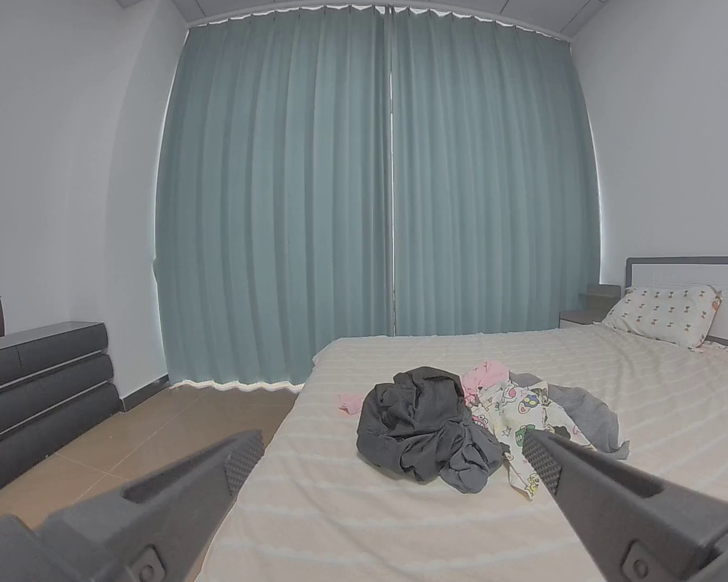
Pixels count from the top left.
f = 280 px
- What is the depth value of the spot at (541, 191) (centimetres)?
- About 170.3 cm
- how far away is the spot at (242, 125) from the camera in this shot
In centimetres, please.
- About 167.5 cm
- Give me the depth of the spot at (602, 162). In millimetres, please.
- About 1574 mm
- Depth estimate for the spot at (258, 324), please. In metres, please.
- About 1.805 m
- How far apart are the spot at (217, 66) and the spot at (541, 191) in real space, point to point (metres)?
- About 2.596 m
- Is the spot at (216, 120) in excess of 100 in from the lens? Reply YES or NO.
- NO
